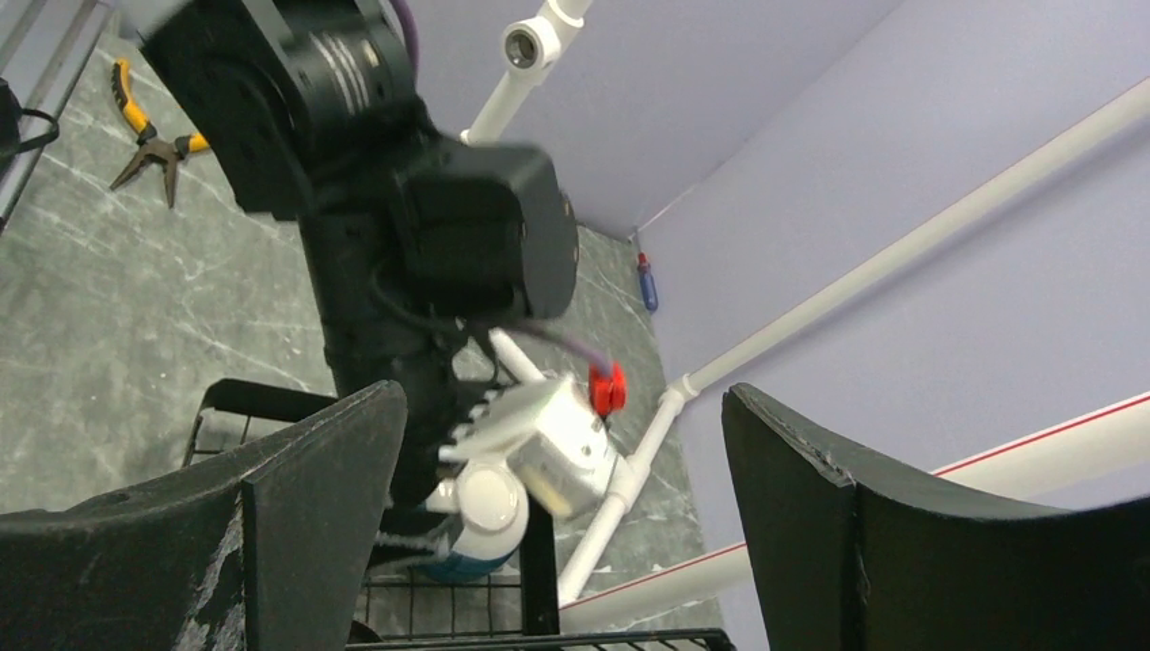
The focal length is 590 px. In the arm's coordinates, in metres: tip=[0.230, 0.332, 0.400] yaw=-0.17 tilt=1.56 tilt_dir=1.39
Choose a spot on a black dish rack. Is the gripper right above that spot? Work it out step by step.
Black dish rack: at (417, 613)
Going straight down, the gripper lands at: (222, 646)
Error right in the picture ~ 0.134 m
Error up in the picture ~ 0.040 m
Picture right, in the arm's axes = (cos(yaw), sin(yaw)) = (cos(-0.17), sin(-0.17)) = (0.986, -0.169)
Picture up, in the arm's axes = (-sin(yaw), cos(yaw)) = (0.169, 0.986)
Move = error right * picture right + error up * picture up = 0.134 * (0.986, -0.169) + 0.040 * (0.169, 0.986) = (0.139, 0.017) m
Target = tip + move = (0.230, 0.332) + (0.139, 0.017) = (0.369, 0.349) m
Distance to move = sqrt(0.139**2 + 0.017**2) = 0.140 m
Lined up (within 0.02 m)? 0.140 >= 0.02, so no
